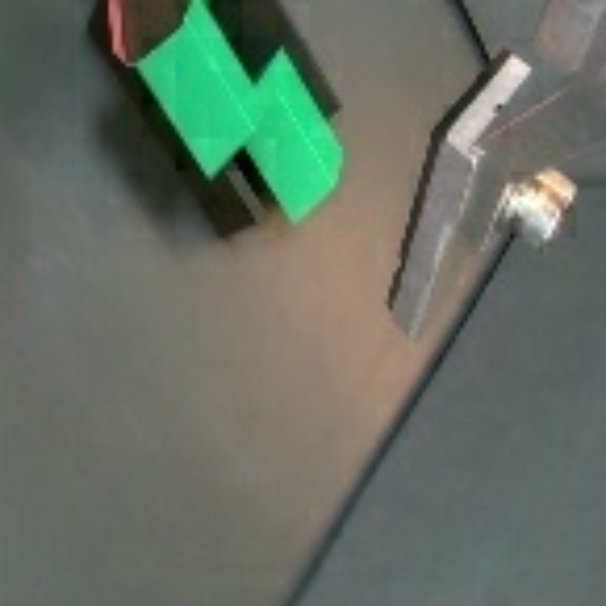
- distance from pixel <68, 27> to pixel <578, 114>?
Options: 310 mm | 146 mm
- 310 mm
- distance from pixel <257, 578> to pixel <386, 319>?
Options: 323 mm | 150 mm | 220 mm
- 150 mm
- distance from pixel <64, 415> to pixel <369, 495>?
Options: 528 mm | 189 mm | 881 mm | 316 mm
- 189 mm
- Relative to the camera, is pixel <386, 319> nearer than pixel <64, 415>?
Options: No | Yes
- No
